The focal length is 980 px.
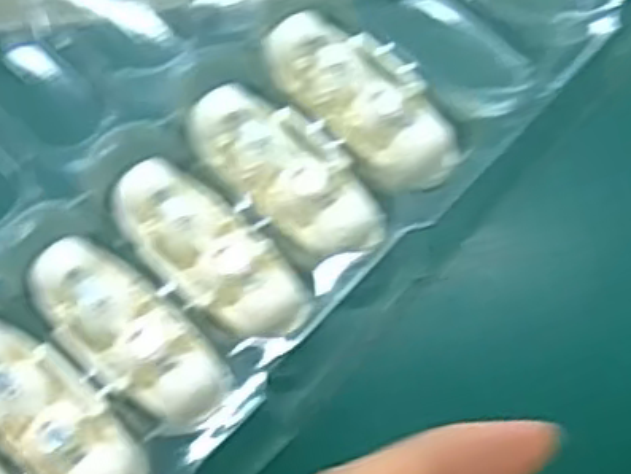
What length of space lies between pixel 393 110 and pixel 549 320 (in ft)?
0.252

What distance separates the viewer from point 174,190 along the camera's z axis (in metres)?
0.270

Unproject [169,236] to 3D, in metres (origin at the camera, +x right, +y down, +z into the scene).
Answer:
(-0.039, 0.000, 0.267)

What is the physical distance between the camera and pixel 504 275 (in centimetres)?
28.8

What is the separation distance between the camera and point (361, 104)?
27.8cm

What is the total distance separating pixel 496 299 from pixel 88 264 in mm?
117

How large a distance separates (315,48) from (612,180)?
97 millimetres

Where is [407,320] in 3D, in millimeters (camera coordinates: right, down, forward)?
(27, 24, 281)

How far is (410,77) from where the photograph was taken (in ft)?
0.932

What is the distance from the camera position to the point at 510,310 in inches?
11.26

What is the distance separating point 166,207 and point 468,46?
0.346ft

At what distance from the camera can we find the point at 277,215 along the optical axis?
10.74 inches

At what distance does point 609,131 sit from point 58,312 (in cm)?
17.0

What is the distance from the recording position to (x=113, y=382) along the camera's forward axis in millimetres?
256

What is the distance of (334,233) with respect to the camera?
0.273 meters

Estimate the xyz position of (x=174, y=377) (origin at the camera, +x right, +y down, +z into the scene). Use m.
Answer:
(-0.037, 0.037, 0.253)

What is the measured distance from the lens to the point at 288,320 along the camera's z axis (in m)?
0.262
